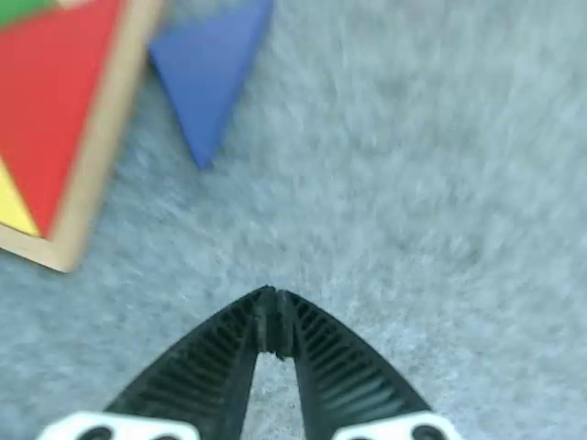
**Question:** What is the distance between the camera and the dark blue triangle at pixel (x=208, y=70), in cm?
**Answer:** 14.5 centimetres

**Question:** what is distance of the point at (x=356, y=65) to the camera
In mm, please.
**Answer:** 155 millimetres

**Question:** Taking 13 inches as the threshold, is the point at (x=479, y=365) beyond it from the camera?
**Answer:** nope

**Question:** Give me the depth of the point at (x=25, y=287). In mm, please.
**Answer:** 161 millimetres

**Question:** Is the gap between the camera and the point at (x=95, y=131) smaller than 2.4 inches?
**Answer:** nope

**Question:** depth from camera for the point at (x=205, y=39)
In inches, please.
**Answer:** 5.7 inches

